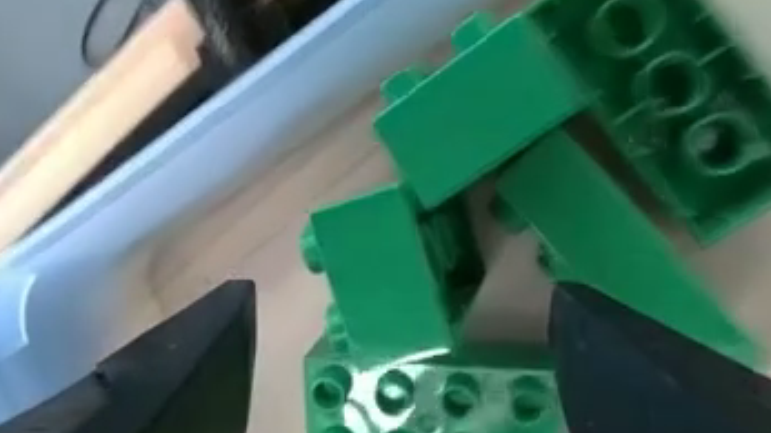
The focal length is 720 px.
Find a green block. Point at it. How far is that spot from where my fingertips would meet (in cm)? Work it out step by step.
Where the fingertips would meet: pixel (415, 319), depth ≈ 11.0 cm
Green block: pixel (465, 116), depth ≈ 12.2 cm
Ahead = object depth - fingertip depth = 12.2 - 11.0 = 1.2 cm
Right of the fingertips ≈ 1.0 cm
Down from the fingertips ≈ -3.2 cm
Distance = √(ahead² + right² + down²) = √(1.2² + 1.0² + (-3.2)²) = 3.6 cm
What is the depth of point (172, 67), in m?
0.21
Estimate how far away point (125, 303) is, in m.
0.21
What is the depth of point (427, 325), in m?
0.13
